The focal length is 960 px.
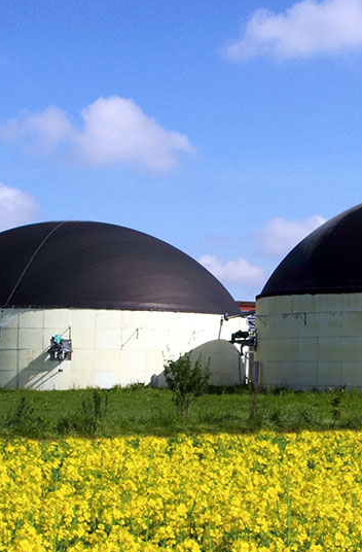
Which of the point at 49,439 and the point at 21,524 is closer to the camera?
the point at 21,524

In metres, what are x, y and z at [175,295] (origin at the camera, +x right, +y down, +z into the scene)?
(-0.29, 1.01, 50.75)

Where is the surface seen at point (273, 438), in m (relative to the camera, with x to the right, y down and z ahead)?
(2.05, 3.60, 21.21)

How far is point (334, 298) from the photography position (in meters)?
43.5

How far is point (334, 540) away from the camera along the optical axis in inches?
355

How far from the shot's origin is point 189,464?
14.3m

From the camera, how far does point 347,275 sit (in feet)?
143

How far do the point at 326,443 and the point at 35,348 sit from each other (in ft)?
103

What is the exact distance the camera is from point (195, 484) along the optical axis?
461 inches

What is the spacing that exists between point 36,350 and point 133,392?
585 cm

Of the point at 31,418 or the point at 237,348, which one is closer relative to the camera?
the point at 31,418

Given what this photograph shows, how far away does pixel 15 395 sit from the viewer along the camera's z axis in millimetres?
44304

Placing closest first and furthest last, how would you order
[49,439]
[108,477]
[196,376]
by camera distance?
[108,477], [49,439], [196,376]

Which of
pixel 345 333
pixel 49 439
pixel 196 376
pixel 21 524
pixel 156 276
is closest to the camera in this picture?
pixel 21 524

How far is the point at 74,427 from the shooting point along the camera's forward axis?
23.0 metres

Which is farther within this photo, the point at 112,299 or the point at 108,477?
the point at 112,299

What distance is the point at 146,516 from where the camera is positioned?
430 inches

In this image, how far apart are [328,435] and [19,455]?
746 cm

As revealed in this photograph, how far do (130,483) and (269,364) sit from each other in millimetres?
34941

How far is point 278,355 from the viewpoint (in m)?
46.1

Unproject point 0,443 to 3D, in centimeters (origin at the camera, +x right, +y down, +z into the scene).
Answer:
(-331, 307, 1771)

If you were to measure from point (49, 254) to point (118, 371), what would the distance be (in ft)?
24.0

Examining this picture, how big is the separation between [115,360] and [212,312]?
6.73 m
